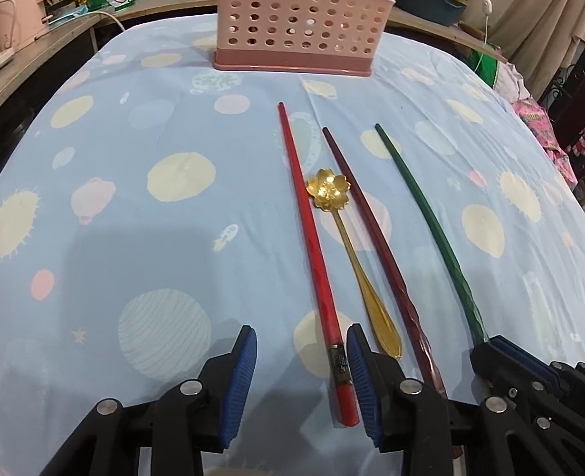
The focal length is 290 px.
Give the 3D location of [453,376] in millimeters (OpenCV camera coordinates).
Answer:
(87, 74, 127)

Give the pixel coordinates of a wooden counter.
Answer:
[14, 71]

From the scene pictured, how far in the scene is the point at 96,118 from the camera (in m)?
0.209

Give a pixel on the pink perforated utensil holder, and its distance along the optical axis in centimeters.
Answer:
(300, 9), 22.2 centimeters

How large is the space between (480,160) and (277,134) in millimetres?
197

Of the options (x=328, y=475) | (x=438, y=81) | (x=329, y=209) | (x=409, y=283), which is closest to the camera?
(x=328, y=475)

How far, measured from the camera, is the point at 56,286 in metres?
0.127

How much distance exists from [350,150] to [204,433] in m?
0.201

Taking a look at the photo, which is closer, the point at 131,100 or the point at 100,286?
the point at 100,286

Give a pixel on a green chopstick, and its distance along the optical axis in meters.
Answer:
(436,229), 0.178 meters

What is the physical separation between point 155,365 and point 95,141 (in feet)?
0.612

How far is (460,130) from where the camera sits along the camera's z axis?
26.2 centimetres

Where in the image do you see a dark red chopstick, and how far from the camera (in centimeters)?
(376, 242), 16.7 centimeters

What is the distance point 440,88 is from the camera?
0.324 metres

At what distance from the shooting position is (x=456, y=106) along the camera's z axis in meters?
0.299

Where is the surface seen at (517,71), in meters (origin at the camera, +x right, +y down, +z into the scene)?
(1.022, -0.796, 0.879)

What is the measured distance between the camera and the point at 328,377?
12.4cm

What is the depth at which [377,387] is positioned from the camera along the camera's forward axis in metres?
0.075

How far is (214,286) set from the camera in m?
0.142

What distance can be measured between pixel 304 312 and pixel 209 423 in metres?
0.082

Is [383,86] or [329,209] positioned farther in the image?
[383,86]

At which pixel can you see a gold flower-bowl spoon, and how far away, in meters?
[350, 251], 0.163 meters
